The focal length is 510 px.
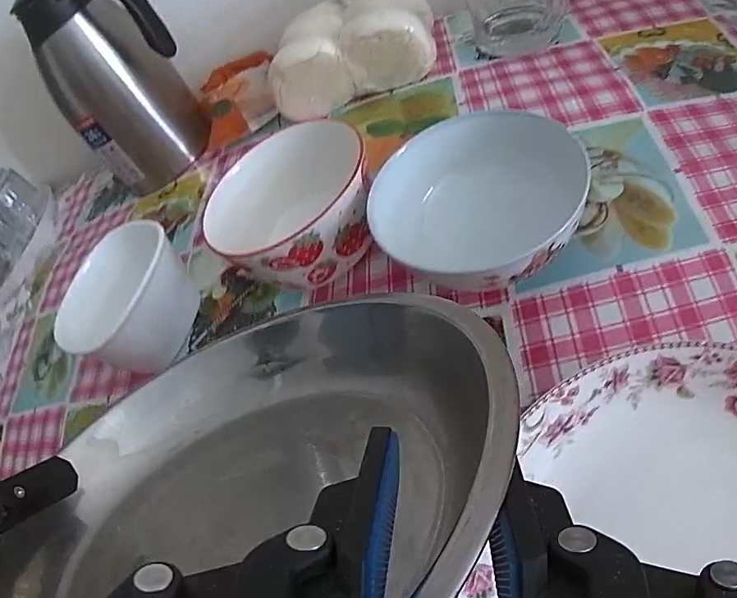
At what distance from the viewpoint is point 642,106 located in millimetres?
296

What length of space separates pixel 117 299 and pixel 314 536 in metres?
0.366

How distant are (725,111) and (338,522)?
13.83 inches

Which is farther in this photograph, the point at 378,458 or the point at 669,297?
the point at 669,297

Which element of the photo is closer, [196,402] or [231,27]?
[196,402]

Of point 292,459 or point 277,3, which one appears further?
point 277,3

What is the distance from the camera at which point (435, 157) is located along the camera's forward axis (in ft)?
0.913

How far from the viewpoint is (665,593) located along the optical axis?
0.060m

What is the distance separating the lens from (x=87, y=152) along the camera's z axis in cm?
66.4

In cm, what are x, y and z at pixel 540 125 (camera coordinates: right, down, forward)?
(9.1, -9.4, 25.0)

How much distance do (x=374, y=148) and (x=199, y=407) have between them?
0.249 metres

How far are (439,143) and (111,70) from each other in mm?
354

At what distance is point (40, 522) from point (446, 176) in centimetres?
27.6

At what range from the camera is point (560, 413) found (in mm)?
193

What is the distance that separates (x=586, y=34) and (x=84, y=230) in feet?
1.929

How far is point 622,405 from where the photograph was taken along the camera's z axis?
0.192 m

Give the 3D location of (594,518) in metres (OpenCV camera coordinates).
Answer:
(0.091, 0.091, 0.178)

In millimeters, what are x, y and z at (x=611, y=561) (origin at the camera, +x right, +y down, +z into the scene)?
(37, 42, 65)

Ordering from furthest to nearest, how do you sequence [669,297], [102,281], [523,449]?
[102,281] → [669,297] → [523,449]

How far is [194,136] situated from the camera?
505mm

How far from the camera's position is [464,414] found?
0.137 meters

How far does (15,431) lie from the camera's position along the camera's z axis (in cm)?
39.8

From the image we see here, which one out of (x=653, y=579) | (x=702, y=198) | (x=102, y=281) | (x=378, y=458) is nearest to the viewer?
(x=653, y=579)
